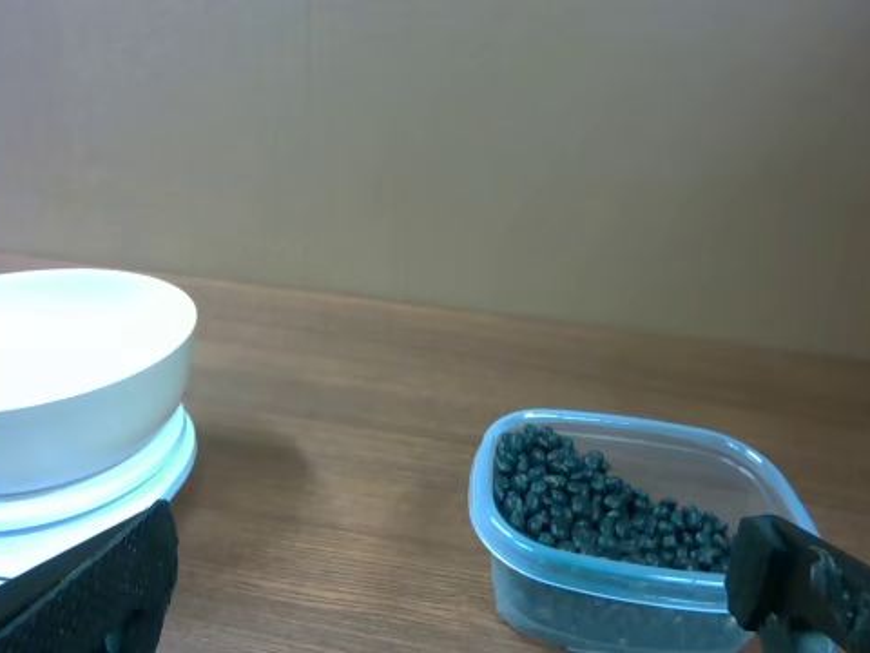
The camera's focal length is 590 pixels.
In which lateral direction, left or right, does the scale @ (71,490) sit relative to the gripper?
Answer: left
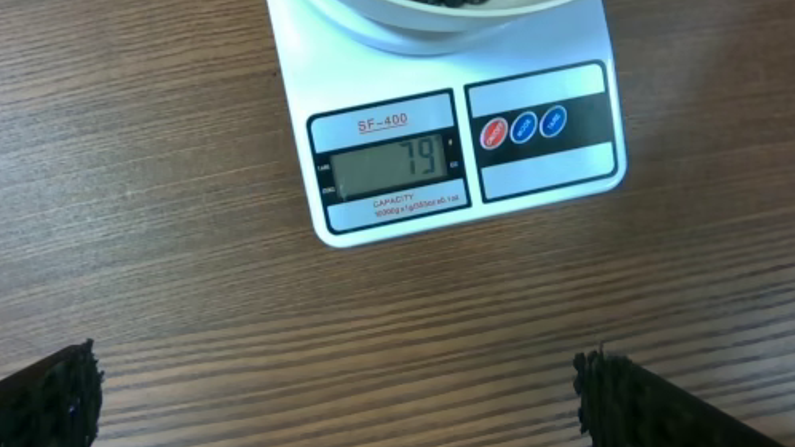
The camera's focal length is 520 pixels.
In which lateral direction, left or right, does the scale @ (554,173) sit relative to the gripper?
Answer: right
